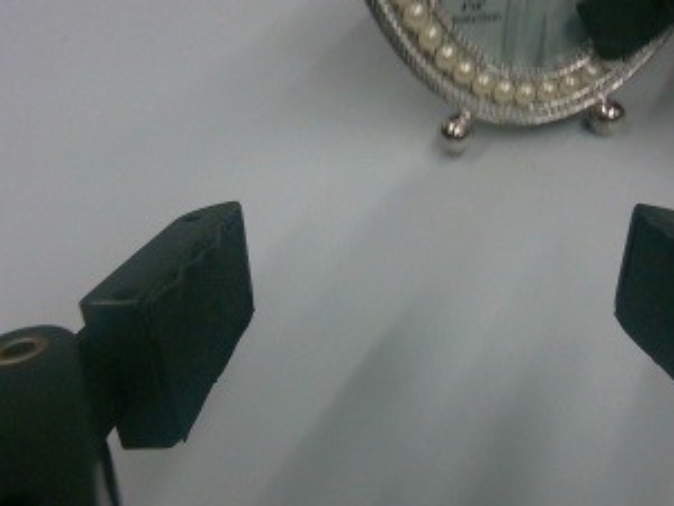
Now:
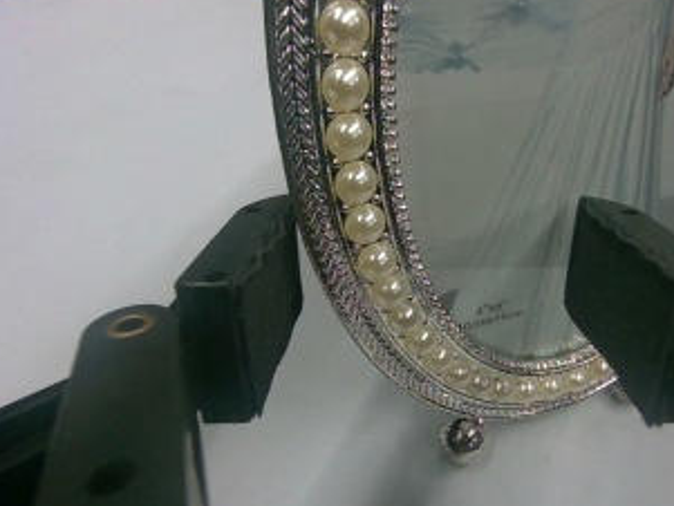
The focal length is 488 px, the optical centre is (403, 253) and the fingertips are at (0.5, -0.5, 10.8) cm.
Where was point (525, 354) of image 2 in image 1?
[505, 60]
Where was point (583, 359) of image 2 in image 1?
[554, 74]
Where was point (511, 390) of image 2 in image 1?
[490, 86]
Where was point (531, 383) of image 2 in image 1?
[509, 85]
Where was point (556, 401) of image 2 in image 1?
[529, 105]
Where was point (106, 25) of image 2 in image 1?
out of view
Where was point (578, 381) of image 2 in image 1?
[549, 92]
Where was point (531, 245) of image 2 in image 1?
out of view
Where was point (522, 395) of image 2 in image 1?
[499, 92]
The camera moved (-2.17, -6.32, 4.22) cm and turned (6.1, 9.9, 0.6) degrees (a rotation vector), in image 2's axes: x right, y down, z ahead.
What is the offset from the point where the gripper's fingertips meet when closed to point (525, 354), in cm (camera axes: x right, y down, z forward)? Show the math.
Same point in image 1: (505, 60)
Lens distortion: small
Without the rotation = (505, 60) rotated by (-6.1, -9.9, -0.6) degrees = (416, 121)
Shift in y = 121 - 354 = -233 px
Pixels from centre = 121 - 253 = -132 px
Depth = (focal length * move down - pixels from centre * move ahead) / shift = (488 * (-6.32) - (-132) * 4.22) / (-233) = (-3084.16 - (-557.04)) / (-233) = -2527.12 / (-233) = 10.8 cm
Right of the camera = (x - centre x) * depth / focal length = (525 - 403) * 10.8 / 488 = 2.7 cm
Down from the camera = (y - centre y) * depth / focal length = (354 - 253) * 10.8 / 488 = 2.2 cm
Offset = (right, down, depth) - fingertips = (2.7, 2.2, 10.8) - (0.5, -0.5, 10.8) = (2.2, 2.7, 0.0) cm
Between the fingers? no
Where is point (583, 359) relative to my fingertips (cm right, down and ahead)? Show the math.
Same point in image 1: (554, 74)
Lens distortion: small
Without the rotation = (554, 74) rotated by (-6.1, -9.9, -0.6) degrees = (461, 135)
Shift in y = 135 - 359 = -224 px
Pixels from centre = 135 - 253 = -118 px
Depth = (focal length * move down - pixels from centre * move ahead) / shift = (488 * (-6.32) - (-118) * 4.22) / (-224) = (-3084.16 - (-497.96)) / (-224) = -2586.2 / (-224) = 11.5 cm
Right of the camera = (x - centre x) * depth / focal length = (583 - 403) * 11.5 / 488 = 4.2 cm
Down from the camera = (y - centre y) * depth / focal length = (359 - 253) * 11.5 / 488 = 2.5 cm
Offset = (right, down, depth) - fingertips = (4.2, 2.5, 11.5) - (0.5, -0.5, 10.8) = (3.7, 3.0, 0.7) cm
Between the fingers? no
